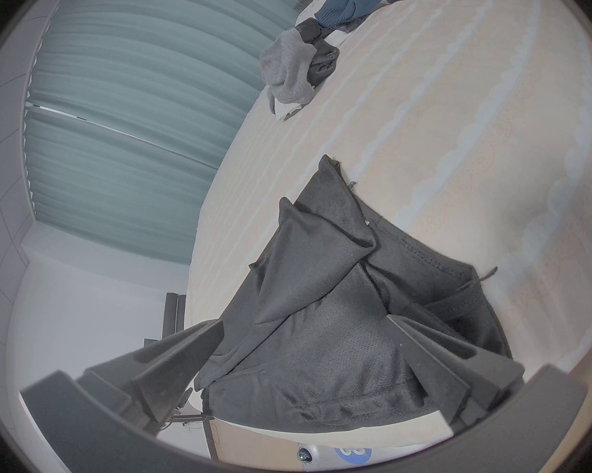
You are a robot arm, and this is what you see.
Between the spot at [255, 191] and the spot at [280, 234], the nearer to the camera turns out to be the spot at [280, 234].
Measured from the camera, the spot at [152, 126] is 41 inches away.
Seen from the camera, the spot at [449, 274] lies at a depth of 3 inches.
